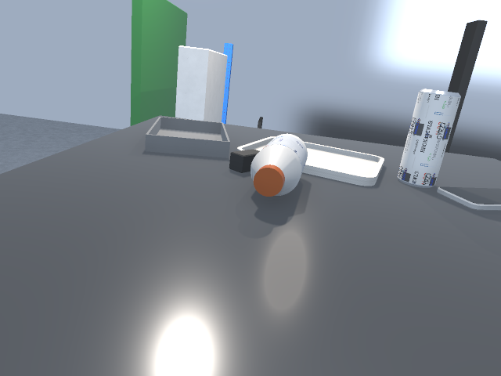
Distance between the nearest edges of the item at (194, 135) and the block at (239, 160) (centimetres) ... 4.2
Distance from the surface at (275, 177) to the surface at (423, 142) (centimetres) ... 26.2
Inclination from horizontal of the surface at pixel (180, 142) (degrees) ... 90
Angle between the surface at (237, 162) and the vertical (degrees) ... 0
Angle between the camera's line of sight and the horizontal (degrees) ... 18
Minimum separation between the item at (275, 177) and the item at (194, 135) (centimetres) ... 7.1
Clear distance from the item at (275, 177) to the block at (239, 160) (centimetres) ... 0.6
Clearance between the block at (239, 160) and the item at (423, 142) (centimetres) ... 20.3
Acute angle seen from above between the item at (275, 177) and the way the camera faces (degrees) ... 11
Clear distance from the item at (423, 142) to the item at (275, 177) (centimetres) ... 15.1
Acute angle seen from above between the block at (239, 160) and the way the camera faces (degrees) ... 38
